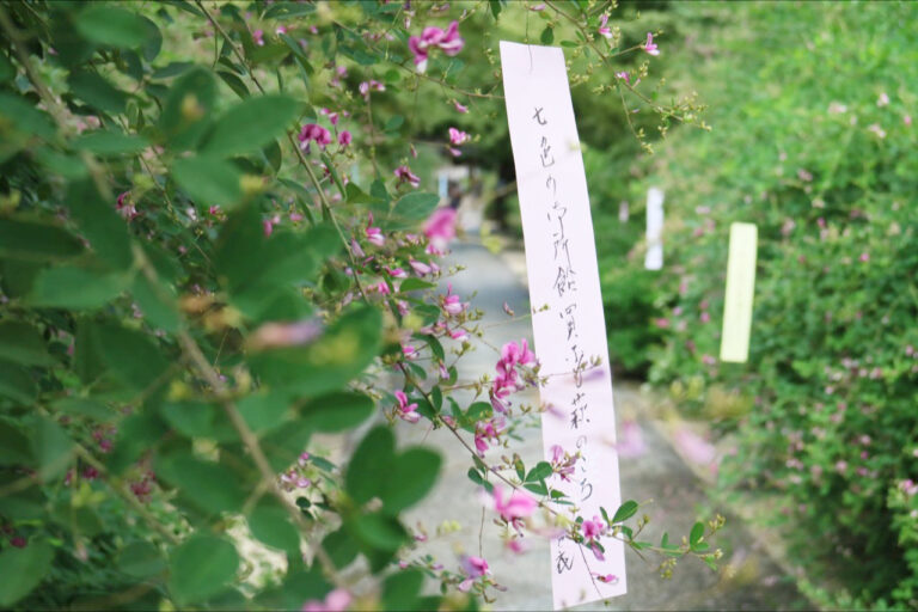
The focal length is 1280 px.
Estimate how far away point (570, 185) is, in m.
0.636
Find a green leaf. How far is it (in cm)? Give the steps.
Position in the image: (324, 356)
Edge pixels: (263, 383), (380, 330)
Span in the image = sqrt((380 - 263)**2 + (383 - 330)**2) = 128 px
True span ~ 3.5 cm
Depth = focal length * true span / span in the image = 1280 * 3.5 / 128 = 35.0 cm
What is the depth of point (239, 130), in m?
0.363
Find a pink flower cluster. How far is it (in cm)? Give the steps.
Position in the image: (510, 372)
Edge pixels: (495, 409), (524, 340)
Span in the image = sqrt((524 - 495)**2 + (409 - 340)**2) = 75 px
True span ~ 3.3 cm
Depth = focal length * true span / span in the image = 1280 * 3.3 / 75 = 56.3 cm
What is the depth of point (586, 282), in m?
0.635
